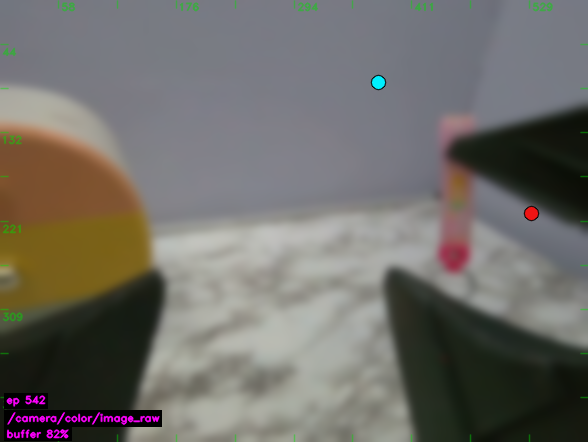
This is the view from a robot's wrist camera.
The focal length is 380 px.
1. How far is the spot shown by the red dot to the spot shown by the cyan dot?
Estimated: 405 millimeters.
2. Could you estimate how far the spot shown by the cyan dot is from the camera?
The camera is 733 millimeters from the spot shown by the cyan dot.
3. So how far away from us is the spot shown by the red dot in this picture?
About 764 millimeters.
